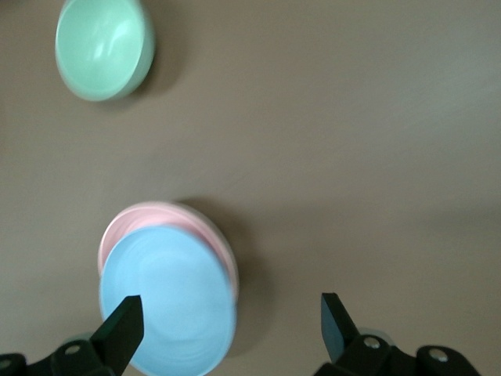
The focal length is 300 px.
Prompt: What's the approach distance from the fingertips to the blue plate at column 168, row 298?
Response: 187 mm forward.

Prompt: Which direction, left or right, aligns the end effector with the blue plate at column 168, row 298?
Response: Going by the photo, left.

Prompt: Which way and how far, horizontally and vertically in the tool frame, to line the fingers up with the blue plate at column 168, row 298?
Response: Shift 87 mm left and 92 mm down.

